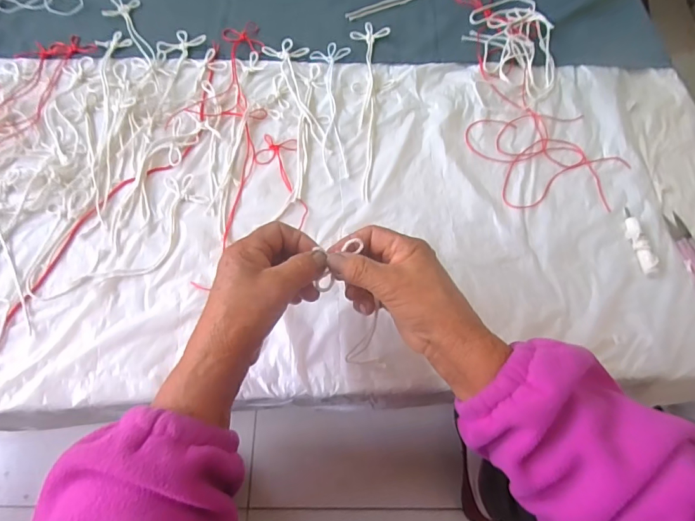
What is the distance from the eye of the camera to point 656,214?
48.8 cm

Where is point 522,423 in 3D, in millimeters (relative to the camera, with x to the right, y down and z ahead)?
(110, 102, 262)

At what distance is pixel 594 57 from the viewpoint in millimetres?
584

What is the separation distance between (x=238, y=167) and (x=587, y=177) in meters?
0.415

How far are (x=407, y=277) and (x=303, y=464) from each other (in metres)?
0.577

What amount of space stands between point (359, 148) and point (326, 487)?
58.0 centimetres

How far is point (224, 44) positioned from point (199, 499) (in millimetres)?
524

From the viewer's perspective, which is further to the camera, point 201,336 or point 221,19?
point 221,19

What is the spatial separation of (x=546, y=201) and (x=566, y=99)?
16.5 centimetres

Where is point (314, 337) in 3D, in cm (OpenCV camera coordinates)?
(-3.3, 7.5, 40.9)

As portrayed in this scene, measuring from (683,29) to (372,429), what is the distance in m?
1.549

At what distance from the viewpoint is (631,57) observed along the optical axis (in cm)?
58.9

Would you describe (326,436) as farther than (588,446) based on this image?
Yes

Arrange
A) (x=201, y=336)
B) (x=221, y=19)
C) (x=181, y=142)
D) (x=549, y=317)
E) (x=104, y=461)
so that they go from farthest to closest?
(x=221, y=19)
(x=181, y=142)
(x=549, y=317)
(x=201, y=336)
(x=104, y=461)

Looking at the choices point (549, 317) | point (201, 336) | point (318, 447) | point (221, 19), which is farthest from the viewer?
point (318, 447)

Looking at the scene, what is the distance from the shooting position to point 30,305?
0.411 meters

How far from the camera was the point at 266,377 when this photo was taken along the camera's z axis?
394 millimetres

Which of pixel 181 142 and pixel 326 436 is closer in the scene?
pixel 181 142

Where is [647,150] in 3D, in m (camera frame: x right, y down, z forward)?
(0.376, -0.138, 0.525)

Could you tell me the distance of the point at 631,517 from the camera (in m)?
0.244

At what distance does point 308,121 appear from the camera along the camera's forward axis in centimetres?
50.2

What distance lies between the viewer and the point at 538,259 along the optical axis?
0.455 meters

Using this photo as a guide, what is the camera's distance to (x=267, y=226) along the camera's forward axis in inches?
12.64
